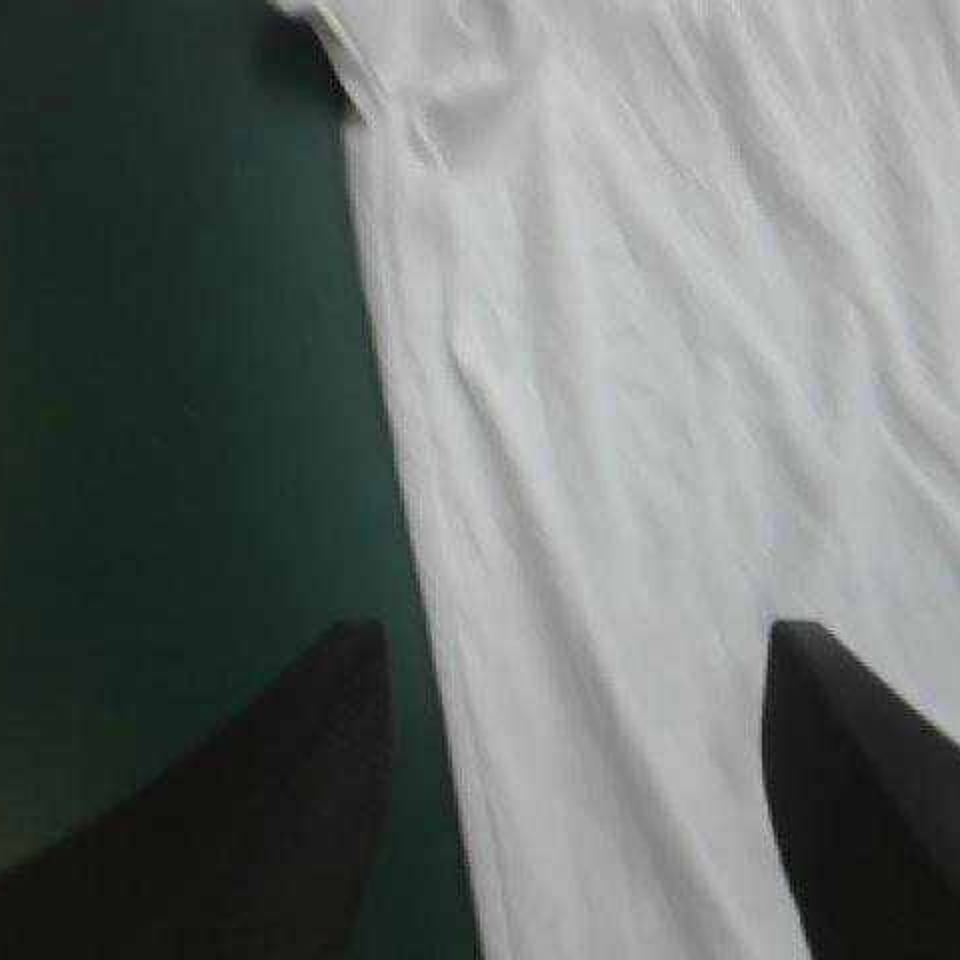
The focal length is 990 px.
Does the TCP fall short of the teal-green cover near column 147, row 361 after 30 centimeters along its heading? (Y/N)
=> N
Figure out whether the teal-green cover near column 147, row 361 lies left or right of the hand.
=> left
